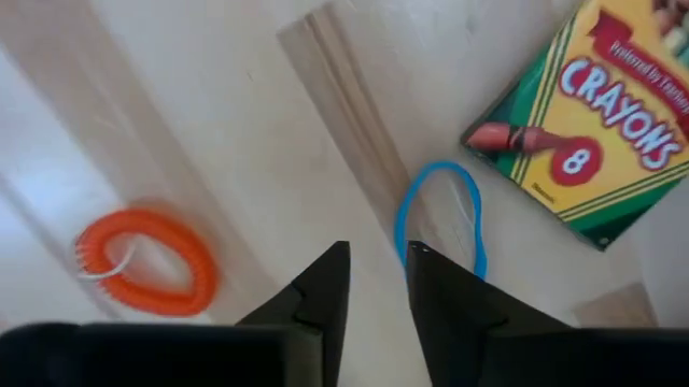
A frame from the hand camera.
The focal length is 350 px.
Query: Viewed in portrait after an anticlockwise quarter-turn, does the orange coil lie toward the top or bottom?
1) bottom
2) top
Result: 1) bottom
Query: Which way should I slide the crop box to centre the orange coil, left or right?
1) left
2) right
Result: 1) left
